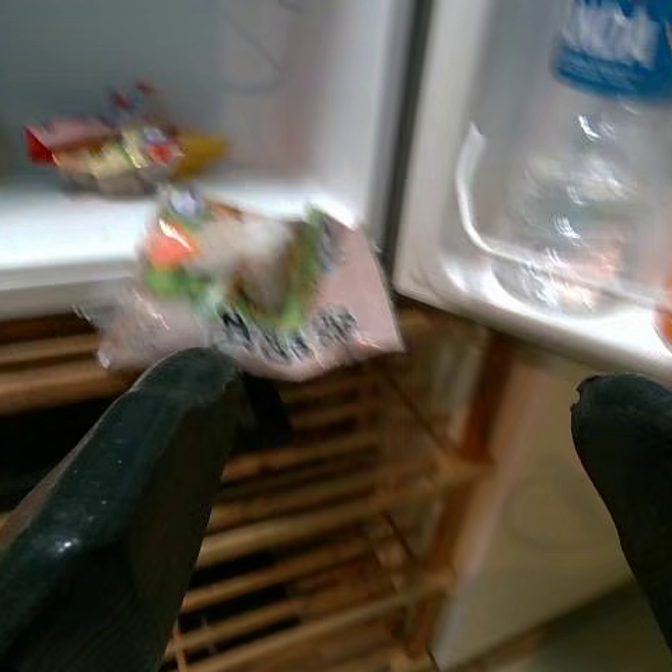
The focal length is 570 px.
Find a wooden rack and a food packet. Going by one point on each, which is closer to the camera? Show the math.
Wooden rack: at (345, 510), depth ≈ 50.6 cm
Food packet: at (286, 294), depth ≈ 35.2 cm
Compare the depths: 35.2 < 50.6
Closer to the camera: food packet
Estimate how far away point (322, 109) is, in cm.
45.8
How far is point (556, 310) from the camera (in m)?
0.288
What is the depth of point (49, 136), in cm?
39.1
